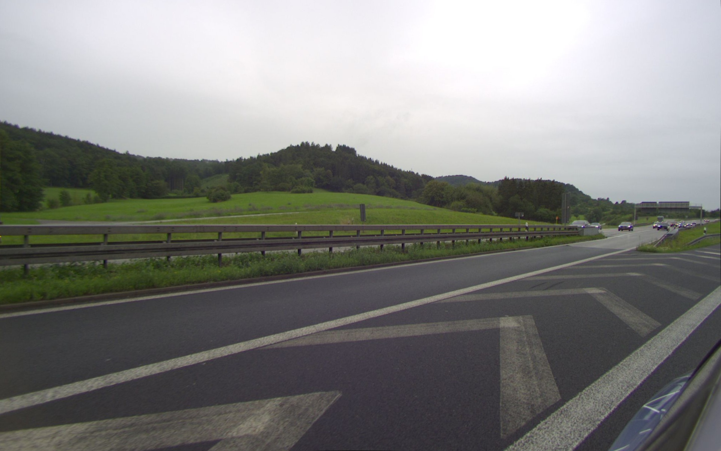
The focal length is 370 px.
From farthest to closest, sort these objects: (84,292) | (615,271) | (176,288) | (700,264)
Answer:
(700,264), (615,271), (176,288), (84,292)

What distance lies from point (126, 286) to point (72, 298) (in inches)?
36.8

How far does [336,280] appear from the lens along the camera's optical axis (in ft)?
30.4

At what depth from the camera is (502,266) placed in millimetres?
12415

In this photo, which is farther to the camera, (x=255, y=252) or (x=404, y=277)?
(x=255, y=252)

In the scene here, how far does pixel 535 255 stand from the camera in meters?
16.6

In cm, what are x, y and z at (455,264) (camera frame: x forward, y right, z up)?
(1245, 333, -140)

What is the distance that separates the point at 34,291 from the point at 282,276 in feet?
16.4

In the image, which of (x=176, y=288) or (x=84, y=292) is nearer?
(x=84, y=292)

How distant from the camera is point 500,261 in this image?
13.9m

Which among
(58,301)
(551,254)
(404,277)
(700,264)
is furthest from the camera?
(551,254)

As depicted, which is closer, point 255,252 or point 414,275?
point 414,275

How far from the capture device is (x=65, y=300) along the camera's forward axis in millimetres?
6780

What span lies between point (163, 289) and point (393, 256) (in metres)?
7.73

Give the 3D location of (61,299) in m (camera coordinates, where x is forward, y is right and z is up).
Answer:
(6.77, -5.34, -1.37)

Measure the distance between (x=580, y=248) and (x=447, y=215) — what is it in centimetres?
3246

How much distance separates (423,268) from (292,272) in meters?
4.07

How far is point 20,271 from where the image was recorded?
717 cm

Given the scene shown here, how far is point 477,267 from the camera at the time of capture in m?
11.9

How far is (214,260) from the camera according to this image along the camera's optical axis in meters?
10.8

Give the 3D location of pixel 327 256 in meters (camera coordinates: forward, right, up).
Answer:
(12.79, -0.96, -1.18)

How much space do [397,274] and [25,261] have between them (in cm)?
808

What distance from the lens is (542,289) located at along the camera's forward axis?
8.22 metres
